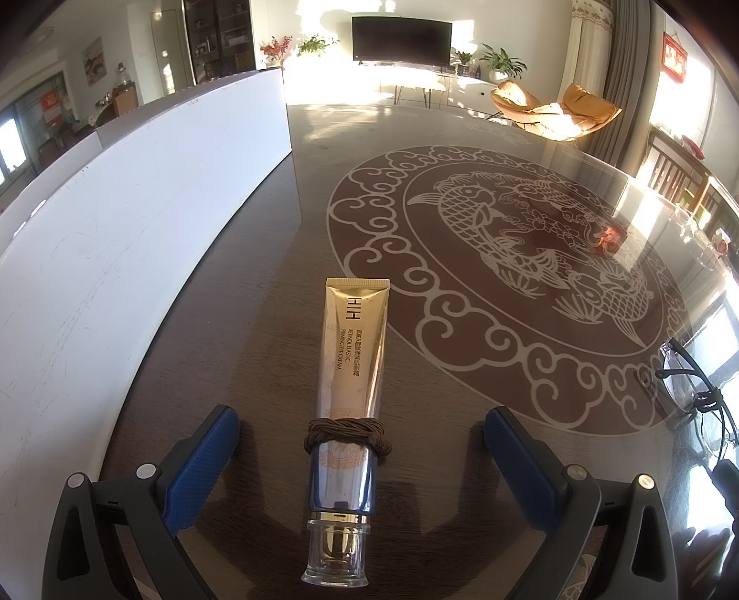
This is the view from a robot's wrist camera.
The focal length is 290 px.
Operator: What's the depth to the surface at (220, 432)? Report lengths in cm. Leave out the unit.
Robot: 8.7
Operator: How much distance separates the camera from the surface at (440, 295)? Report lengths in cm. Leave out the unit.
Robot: 15.8
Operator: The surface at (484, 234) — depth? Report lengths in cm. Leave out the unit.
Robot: 19.6
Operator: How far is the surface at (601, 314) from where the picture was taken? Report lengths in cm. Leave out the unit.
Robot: 15.3
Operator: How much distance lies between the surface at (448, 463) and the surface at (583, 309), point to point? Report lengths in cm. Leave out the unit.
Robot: 13.6
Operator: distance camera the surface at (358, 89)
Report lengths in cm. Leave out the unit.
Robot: 213.7
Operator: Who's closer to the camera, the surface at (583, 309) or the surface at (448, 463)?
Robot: surface at (448, 463)
